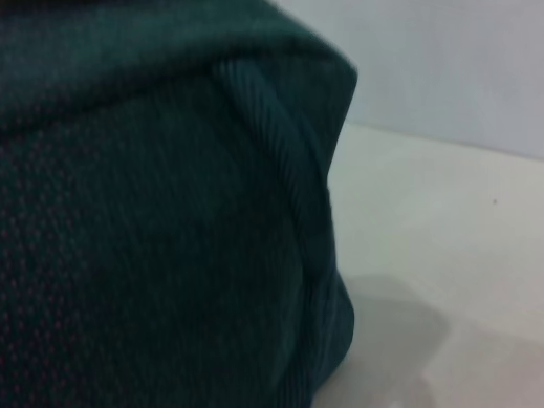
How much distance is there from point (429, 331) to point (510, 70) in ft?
0.670

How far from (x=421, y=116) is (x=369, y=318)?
9.03 inches

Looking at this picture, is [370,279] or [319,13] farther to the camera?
[319,13]

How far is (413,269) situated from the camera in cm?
37.4

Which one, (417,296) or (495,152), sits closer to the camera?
(417,296)

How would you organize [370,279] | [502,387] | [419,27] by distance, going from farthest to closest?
[419,27]
[370,279]
[502,387]

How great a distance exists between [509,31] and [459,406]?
0.254 metres

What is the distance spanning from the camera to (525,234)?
37.9 cm

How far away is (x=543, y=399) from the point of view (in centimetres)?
27.3

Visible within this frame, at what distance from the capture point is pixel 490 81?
0.447 meters

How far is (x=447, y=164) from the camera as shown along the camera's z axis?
18.98 inches

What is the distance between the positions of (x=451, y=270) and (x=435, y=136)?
0.586ft

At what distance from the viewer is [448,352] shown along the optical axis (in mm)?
309

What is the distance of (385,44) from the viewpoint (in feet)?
1.678

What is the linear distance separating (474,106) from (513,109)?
1.26 inches

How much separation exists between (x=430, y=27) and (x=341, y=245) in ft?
0.588

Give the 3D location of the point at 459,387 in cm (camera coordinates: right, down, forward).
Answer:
(8.6, 8.4, 28.9)

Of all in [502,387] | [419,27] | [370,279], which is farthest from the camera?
[419,27]

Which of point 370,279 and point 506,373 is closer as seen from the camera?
point 506,373

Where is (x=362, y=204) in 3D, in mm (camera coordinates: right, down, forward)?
(65, 0, 457)

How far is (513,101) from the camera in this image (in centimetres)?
44.0

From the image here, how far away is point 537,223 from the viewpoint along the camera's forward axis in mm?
386

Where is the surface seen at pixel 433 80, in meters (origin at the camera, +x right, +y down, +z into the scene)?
(0.123, -0.094, 0.487)
